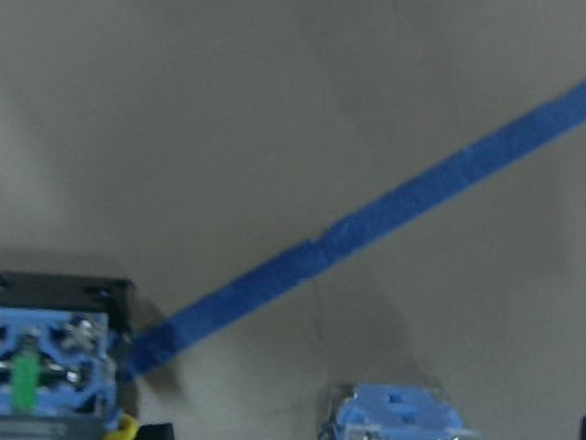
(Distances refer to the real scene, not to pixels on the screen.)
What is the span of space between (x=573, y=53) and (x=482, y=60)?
0.025 meters

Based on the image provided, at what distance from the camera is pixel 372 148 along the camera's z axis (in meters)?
0.172

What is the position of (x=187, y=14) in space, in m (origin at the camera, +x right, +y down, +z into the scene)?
(-0.026, -0.051, 0.163)

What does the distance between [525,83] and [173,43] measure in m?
0.092

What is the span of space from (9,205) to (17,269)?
1.7 centimetres

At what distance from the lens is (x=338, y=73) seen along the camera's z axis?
168 mm

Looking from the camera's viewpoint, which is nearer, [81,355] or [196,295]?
[81,355]

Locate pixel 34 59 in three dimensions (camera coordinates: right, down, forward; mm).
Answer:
(-63, -39, 163)

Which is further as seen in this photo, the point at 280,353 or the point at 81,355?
the point at 280,353

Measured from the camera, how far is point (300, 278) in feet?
0.581

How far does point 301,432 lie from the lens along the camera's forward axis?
7.28 inches

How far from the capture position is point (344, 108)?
0.557ft

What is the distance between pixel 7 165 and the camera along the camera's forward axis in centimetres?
16.7

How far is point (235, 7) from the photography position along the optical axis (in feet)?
0.537

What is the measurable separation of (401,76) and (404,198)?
3.2cm

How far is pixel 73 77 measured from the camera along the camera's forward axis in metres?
0.164

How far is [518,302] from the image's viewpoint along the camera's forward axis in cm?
18.2

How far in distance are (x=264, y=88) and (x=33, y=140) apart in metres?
0.059

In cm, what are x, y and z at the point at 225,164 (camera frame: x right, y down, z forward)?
(-1.7, -1.4, 17.0)

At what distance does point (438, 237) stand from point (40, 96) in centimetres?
10.8
